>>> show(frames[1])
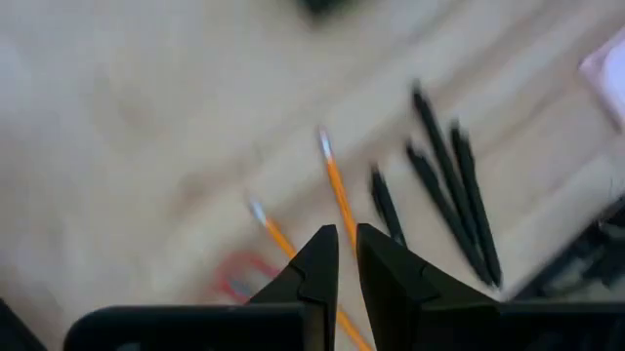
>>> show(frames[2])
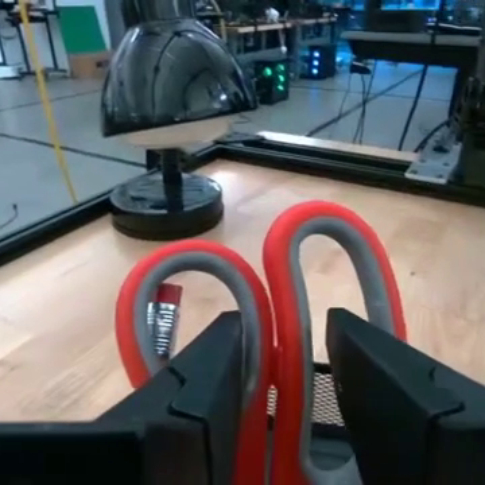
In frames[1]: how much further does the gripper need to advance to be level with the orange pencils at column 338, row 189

In the gripper's forward direction, the gap from the tips to the orange pencils at column 338, row 189 measures 140 millimeters.

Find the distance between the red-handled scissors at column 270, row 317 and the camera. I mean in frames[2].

From where the picture was taken, the red-handled scissors at column 270, row 317 is about 109 millimeters away.

